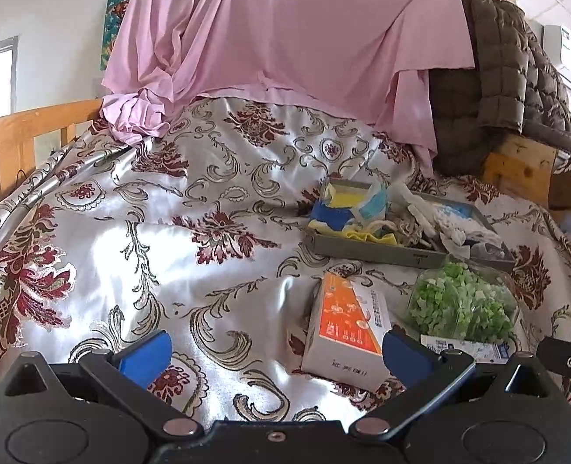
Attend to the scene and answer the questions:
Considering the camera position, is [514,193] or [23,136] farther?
[514,193]

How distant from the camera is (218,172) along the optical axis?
2.140ft

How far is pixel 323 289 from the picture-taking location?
1.123ft

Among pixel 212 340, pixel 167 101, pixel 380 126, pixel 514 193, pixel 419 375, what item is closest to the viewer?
pixel 419 375

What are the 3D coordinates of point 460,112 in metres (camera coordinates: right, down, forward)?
(0.529, -0.369, 0.844)

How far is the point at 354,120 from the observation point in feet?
2.966

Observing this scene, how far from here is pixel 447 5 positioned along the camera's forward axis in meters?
0.767

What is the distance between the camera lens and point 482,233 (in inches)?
18.42

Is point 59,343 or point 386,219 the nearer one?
point 59,343

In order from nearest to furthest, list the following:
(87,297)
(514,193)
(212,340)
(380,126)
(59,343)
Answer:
(59,343)
(87,297)
(212,340)
(514,193)
(380,126)

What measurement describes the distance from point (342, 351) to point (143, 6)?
4.222 ft

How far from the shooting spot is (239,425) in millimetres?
59

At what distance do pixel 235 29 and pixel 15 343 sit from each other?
114.6cm

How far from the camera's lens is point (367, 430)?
0.056 m

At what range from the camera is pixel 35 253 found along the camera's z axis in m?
0.232

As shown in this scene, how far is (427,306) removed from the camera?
36.3 cm

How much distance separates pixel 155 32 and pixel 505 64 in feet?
3.783

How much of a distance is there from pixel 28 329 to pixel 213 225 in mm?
354

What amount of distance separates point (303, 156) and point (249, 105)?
0.235m

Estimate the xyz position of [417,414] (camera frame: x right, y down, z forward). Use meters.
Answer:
(0.030, 0.041, 0.061)

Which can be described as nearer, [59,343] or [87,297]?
[59,343]

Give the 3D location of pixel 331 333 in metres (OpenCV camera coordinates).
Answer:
(0.040, 0.087, 0.272)

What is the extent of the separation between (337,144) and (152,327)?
0.649m
